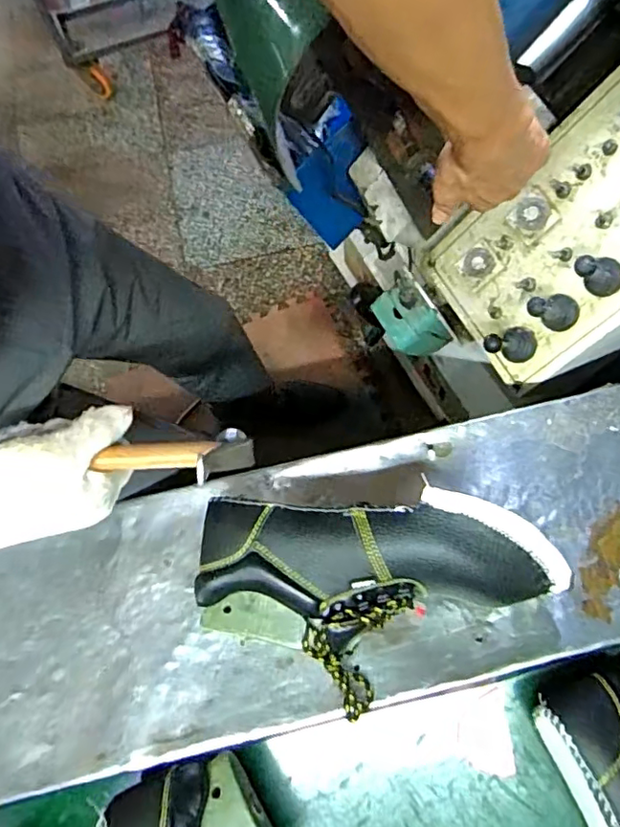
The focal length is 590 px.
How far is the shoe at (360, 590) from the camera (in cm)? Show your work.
Opposite edges: (194, 593), (572, 576)
Physical size across the line of sight ≈ 31.2 cm
Size in the image = sqrt((572 - 194)^2 + (593 - 576)^2) = 378 px
Depth = focal length * physical size / size in the image = 590 * 31.2 / 378 = 48.7 cm
